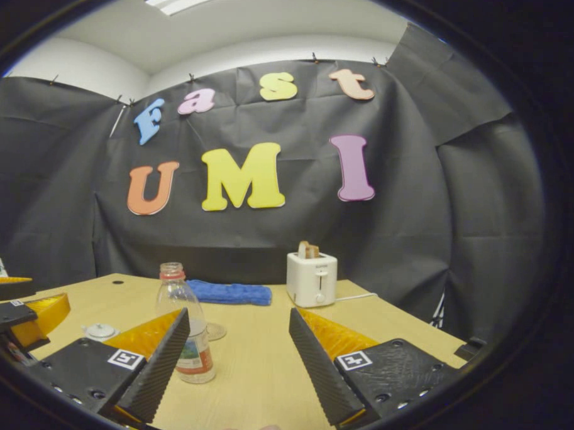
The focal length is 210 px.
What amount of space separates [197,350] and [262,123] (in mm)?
980

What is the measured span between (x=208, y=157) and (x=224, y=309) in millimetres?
734

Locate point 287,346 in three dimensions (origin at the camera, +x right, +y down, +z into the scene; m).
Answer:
(0.019, 0.308, 0.341)

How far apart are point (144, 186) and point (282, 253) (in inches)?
32.21

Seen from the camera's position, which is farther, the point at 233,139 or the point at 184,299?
the point at 233,139

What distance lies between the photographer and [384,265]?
74.1cm

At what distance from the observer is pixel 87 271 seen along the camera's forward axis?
0.73m

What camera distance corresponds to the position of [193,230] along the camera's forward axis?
0.80 m

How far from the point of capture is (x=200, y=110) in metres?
0.93

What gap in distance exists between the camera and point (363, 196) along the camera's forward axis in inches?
30.34

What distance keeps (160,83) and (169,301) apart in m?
2.05

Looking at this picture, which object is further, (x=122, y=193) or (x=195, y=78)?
(x=195, y=78)

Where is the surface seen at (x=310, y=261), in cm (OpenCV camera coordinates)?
(7.1, 14.7, 55.7)

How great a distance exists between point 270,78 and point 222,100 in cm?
33.1

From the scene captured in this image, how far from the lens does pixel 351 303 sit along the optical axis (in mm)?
567

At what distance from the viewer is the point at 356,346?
0.273 feet

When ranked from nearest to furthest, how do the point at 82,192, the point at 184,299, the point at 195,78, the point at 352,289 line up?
the point at 184,299, the point at 352,289, the point at 82,192, the point at 195,78

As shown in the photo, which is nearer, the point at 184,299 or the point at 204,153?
the point at 184,299

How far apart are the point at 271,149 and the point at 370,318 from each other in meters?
0.79

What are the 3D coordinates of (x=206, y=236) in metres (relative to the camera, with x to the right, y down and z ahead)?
(-0.335, 0.105, 0.795)

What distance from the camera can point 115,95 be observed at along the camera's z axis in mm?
984

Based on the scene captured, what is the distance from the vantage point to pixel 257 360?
0.929 feet

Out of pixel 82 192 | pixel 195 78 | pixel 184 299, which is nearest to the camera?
pixel 184 299
